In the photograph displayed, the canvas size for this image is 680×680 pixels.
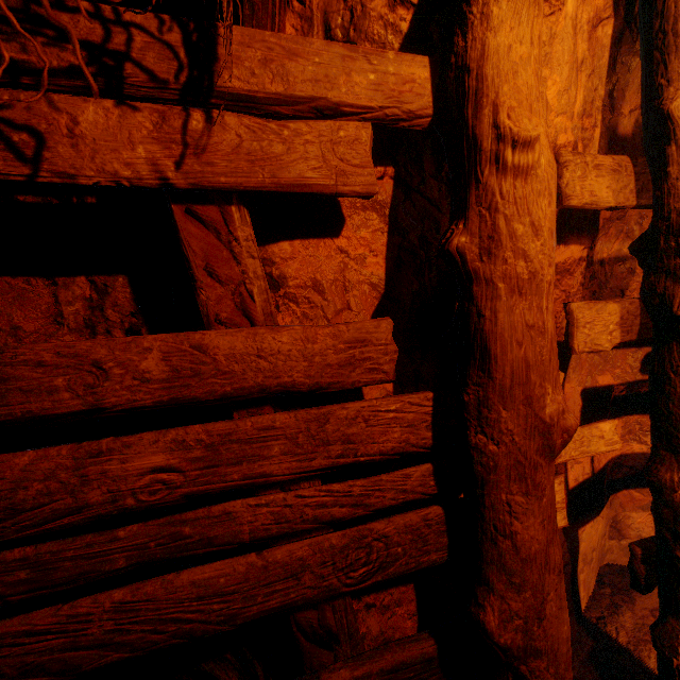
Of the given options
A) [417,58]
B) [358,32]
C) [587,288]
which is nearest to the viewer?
[417,58]

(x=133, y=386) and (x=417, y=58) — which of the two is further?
(x=417, y=58)

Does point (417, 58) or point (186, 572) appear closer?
point (186, 572)

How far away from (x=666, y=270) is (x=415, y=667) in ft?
6.79

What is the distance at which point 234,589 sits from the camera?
3.83 feet

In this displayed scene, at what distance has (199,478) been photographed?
112 centimetres

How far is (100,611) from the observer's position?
1052 millimetres

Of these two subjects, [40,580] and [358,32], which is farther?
[358,32]

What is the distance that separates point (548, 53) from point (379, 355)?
148 cm

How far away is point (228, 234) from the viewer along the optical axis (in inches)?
46.9

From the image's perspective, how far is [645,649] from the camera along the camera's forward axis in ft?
7.18

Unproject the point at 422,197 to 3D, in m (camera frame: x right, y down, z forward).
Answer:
(0.38, -0.66, 1.56)

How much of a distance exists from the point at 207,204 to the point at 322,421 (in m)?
0.86

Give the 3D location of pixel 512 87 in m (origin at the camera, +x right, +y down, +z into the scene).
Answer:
(0.57, -0.83, 1.12)

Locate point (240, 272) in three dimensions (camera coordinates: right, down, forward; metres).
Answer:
(-0.35, -0.24, 1.21)

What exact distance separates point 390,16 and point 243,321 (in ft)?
4.43

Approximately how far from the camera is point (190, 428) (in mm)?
1112

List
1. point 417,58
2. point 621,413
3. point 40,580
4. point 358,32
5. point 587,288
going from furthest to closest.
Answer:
point 621,413
point 587,288
point 358,32
point 417,58
point 40,580

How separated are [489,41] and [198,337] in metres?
1.37

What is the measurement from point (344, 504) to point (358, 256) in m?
1.02

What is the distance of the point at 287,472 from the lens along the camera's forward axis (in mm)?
1208

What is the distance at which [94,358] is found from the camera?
101 cm

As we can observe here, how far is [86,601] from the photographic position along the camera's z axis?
1.05 meters
